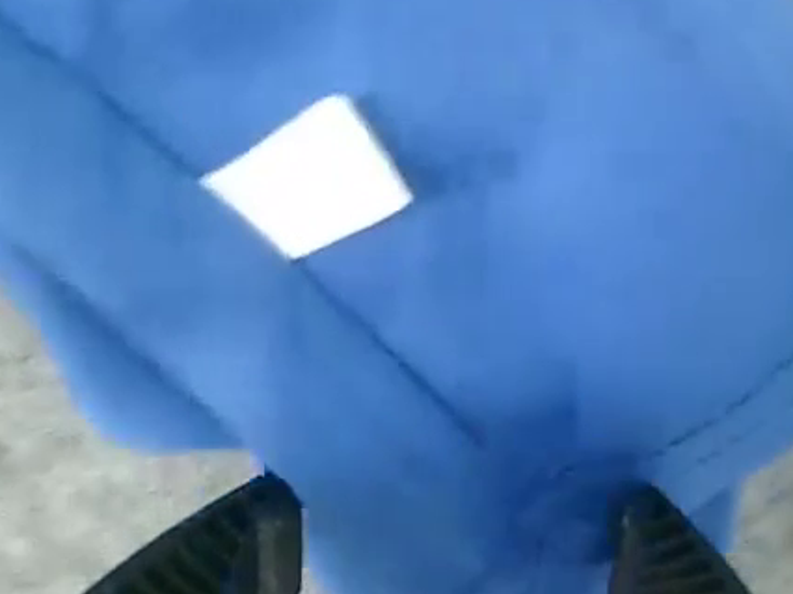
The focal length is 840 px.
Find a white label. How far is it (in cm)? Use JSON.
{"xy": [308, 179], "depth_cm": 13.2}
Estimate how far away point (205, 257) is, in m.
0.138
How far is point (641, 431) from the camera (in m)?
0.142
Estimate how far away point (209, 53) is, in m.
0.126
